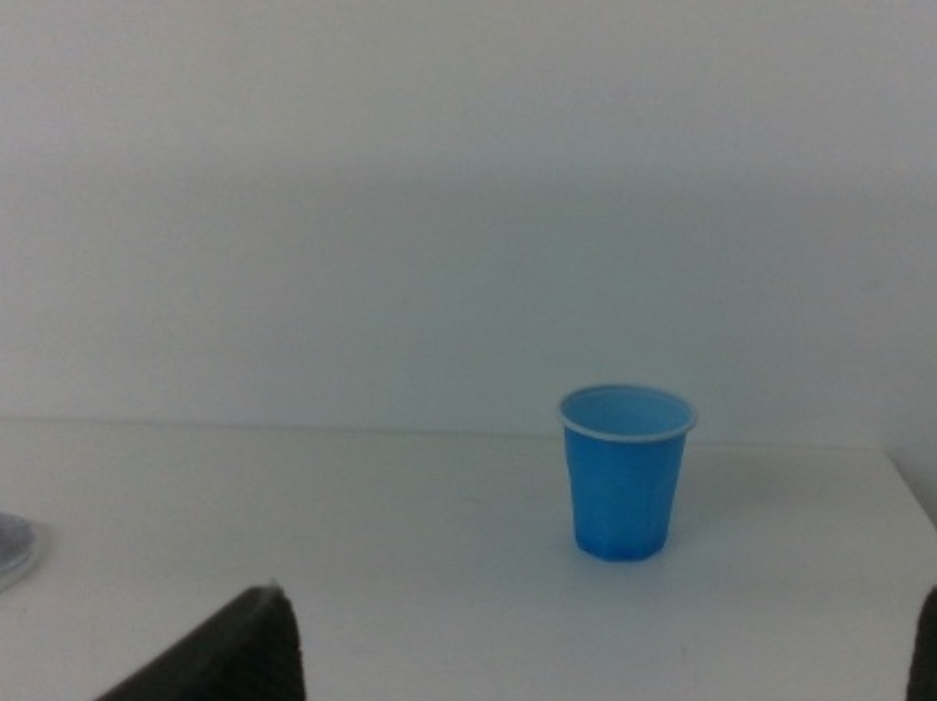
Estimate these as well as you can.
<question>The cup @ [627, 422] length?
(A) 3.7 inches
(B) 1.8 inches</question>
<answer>(A) 3.7 inches</answer>
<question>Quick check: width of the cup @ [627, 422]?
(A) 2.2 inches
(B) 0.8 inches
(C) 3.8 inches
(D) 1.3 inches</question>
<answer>(A) 2.2 inches</answer>
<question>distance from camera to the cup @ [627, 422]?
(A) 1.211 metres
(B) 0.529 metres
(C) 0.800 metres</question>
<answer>(B) 0.529 metres</answer>
